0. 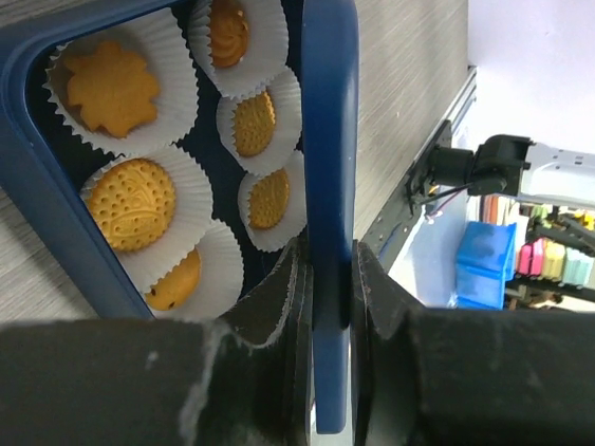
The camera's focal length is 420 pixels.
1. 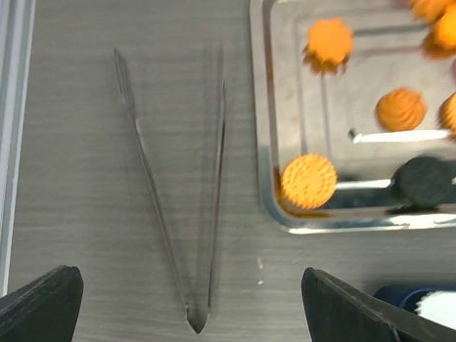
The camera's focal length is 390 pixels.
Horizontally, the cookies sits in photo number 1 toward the right.
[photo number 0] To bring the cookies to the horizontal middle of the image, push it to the right.
